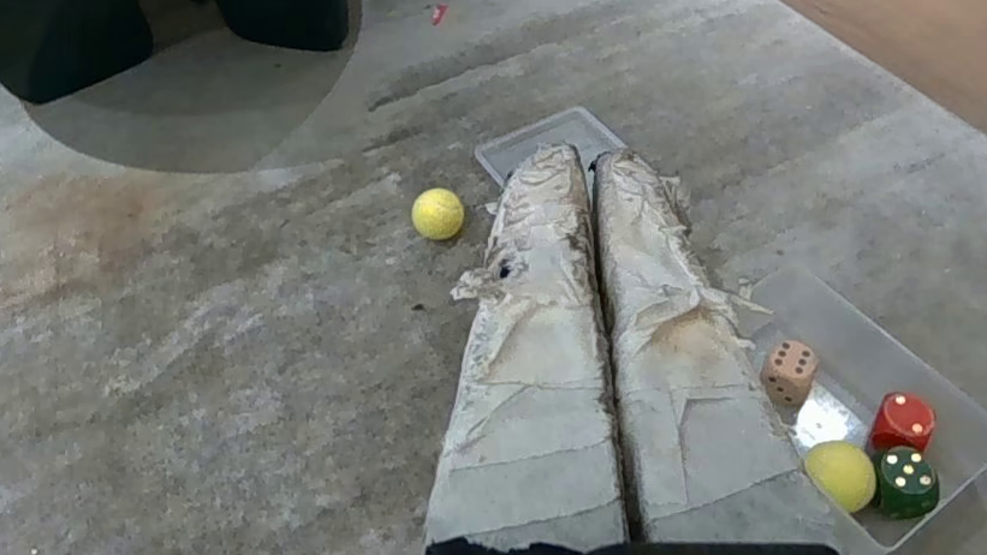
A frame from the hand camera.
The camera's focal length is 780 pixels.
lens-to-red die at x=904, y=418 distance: 72 centimeters
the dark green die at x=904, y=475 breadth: 5 centimeters
